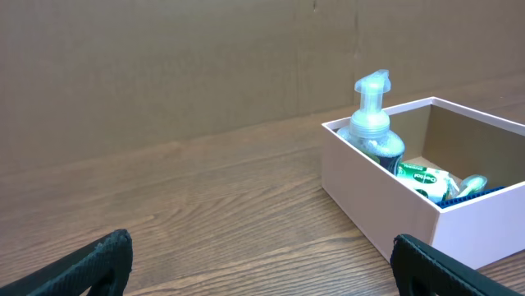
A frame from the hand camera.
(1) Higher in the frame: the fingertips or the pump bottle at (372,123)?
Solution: In the frame, the pump bottle at (372,123) appears higher than the fingertips.
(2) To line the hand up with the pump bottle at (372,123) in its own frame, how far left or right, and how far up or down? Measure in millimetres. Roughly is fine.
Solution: The sideways and vertical offset from the gripper's axis to the pump bottle at (372,123) is 117mm right and 30mm down.
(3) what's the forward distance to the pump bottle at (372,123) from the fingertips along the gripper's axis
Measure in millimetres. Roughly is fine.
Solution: It's 199mm.
